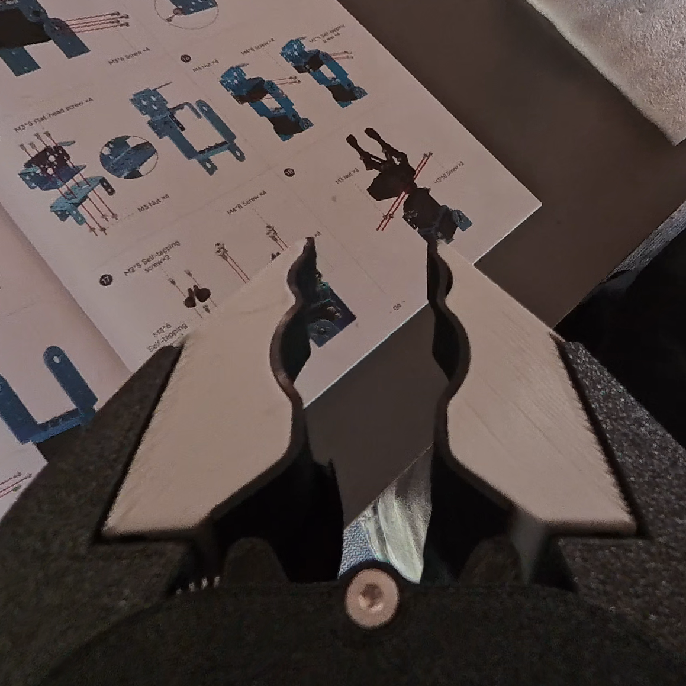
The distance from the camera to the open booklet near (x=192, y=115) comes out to 23.1 cm.
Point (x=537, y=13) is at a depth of 28.3 cm.
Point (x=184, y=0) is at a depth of 25.0 cm.
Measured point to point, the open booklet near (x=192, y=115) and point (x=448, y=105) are 14.0 cm apart.
